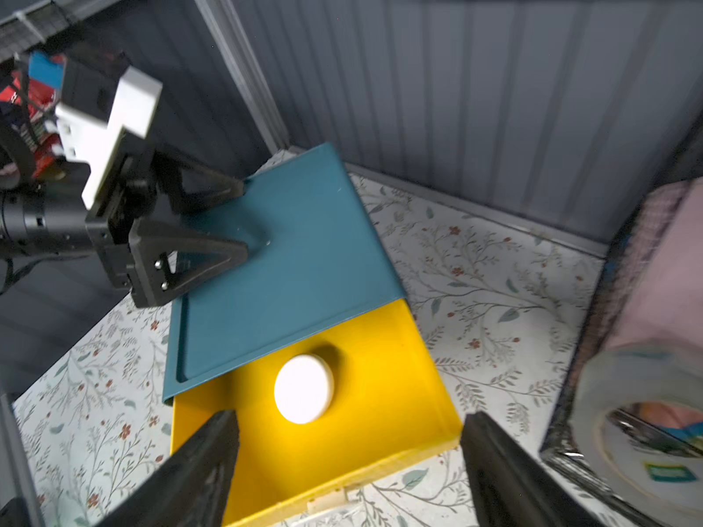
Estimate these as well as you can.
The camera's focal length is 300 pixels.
Estimate the distance from the camera to the spot at pixel <34, 319>. Report lengths in mm. No need to be exact. Number only.

543

Work out how far the spot at pixel <527, 28> is from the spot at pixel <34, 319>. Report lengths in mm. No need to be exact. Number only.

870

In this picture, how far from the camera is the spot at pixel <282, 199>, in mm? No need to be exact. Number only.

294

I need to know: is the spot at pixel <527, 28> nearer the camera than the spot at pixel <266, 102> is?

Yes.

Which is at less depth: the spot at pixel <19, 510> or the spot at pixel <504, 40>?

spot at pixel <504, 40>

How far does the spot at pixel <81, 232> lie from the point of view of this shot, in mm? No need to be exact. Number only.

214

